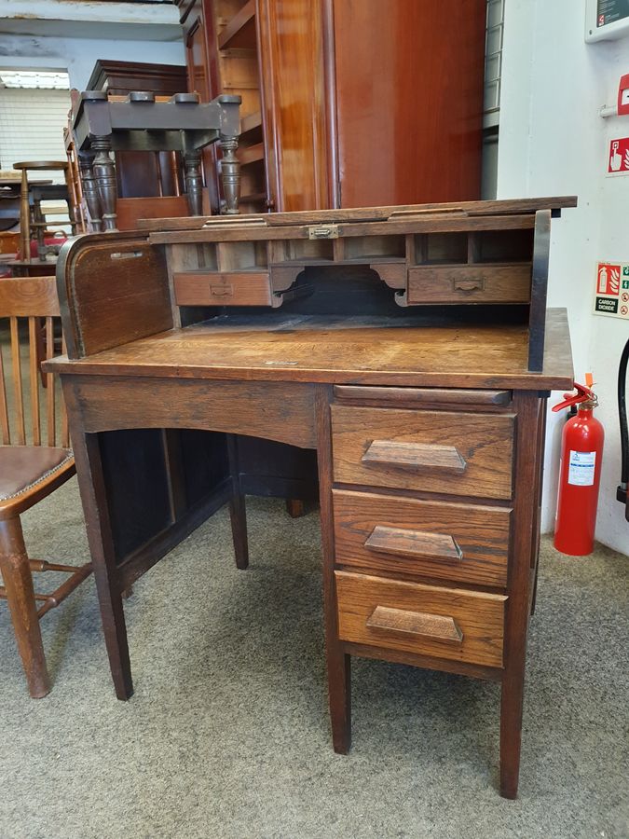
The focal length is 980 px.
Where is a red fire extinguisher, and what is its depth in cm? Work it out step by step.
Position in the image: (579, 474)
Edge pixels: (575, 555), (588, 376)
Apparent size = sqrt((588 - 575)^2 + (555 - 376)^2) = 179 px
True size ≈ 46.6 cm
Depth = focal length * true size / apparent size = 980 * 46.6 / 179 = 255.1 cm
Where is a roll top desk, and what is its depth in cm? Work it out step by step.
Position in the image: (337, 417)
Edge pixels: (62, 263), (538, 538)
Apparent size = sqrt((538 - 62)^2 + (538 - 263)^2) = 550 px
True size ≈ 102.6 cm
Depth = focal length * true size / apparent size = 980 * 102.6 / 550 = 182.8 cm
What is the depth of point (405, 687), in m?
2.091
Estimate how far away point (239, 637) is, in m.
2.314
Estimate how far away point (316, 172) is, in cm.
259.6
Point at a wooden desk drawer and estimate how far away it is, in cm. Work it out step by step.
Position in the image: (423, 449)
Edge pixels: (332, 440), (511, 459)
Apparent size = sqrt((511 - 332)^2 + (459 - 440)^2) = 180 px
True size ≈ 30.3 cm
Depth = focal length * true size / apparent size = 980 * 30.3 / 180 = 165.0 cm
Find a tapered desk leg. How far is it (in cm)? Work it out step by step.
Position in the image: (520, 591)
Edge pixels: (506, 795), (531, 395)
Apparent size = sqrt((531 - 506)^2 + (795 - 395)^2) = 401 px
True size ≈ 67.9 cm
Depth = focal length * true size / apparent size = 980 * 67.9 / 401 = 165.9 cm
